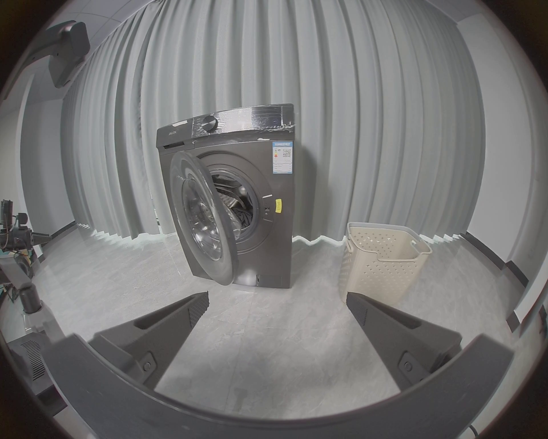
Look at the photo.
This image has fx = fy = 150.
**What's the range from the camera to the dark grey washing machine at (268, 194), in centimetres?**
55.1 cm

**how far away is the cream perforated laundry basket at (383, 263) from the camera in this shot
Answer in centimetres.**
49.3 cm

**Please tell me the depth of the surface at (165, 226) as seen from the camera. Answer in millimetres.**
1278 mm

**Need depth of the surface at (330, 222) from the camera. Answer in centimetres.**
112.2 cm

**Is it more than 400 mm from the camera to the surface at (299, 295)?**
Yes

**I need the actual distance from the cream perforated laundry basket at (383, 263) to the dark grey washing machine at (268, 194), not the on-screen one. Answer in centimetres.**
53.3 cm

